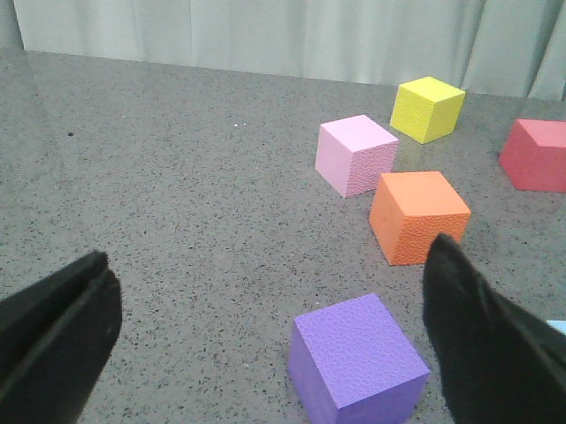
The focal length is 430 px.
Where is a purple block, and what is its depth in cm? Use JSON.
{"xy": [356, 370], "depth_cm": 24.5}
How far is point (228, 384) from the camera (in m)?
0.29
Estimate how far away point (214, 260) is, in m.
0.39
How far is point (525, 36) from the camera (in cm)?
65.1
